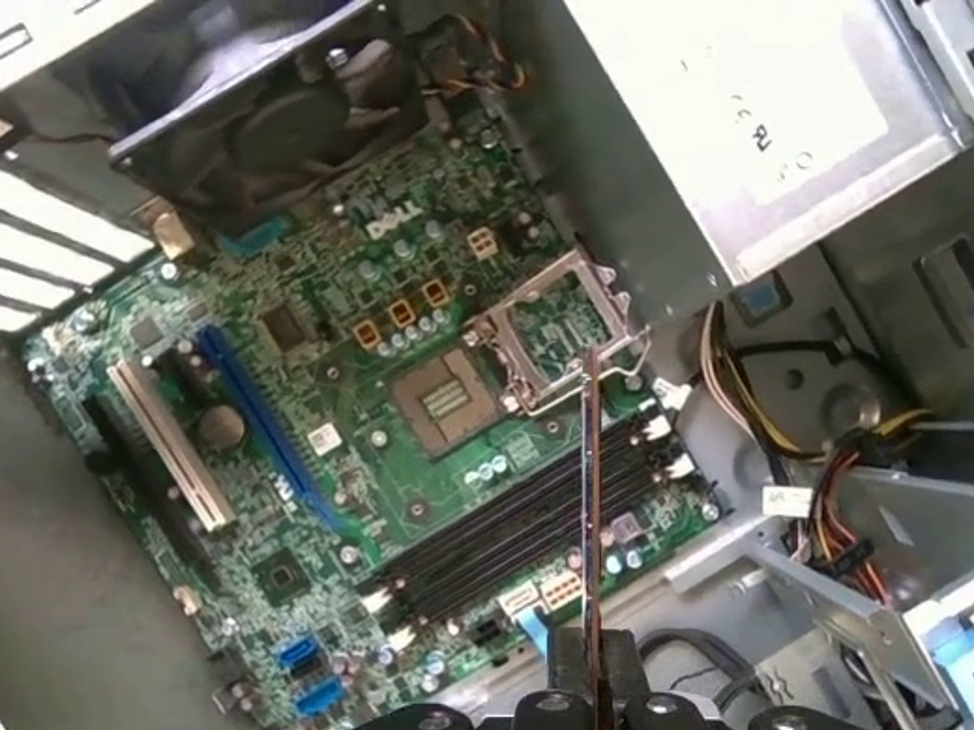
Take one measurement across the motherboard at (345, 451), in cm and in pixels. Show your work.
Actual size ≈ 25.0 cm
Edges: (154, 559), (623, 295)
Apparent size = √((623 − 154)² + (559 − 295)²) = 538 px
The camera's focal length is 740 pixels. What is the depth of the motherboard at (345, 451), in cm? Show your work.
Depth = focal length × actual size ÷ apparent size = 740 × 25.0 ÷ 538 = 34.4 cm
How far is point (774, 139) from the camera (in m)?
0.207
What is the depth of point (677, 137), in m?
0.207
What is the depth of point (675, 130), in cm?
20.6
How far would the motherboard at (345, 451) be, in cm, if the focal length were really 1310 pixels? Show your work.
Depth = focal length × actual size ÷ apparent size = 1310 × 25.0 ÷ 538 = 60.9 cm
